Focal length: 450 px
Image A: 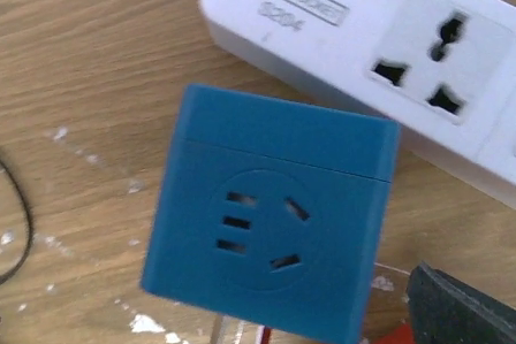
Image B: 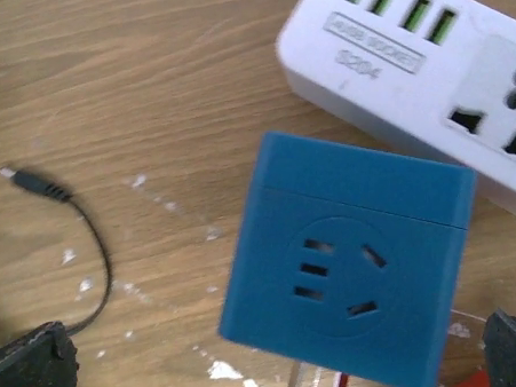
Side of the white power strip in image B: right.
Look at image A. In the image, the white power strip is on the right.
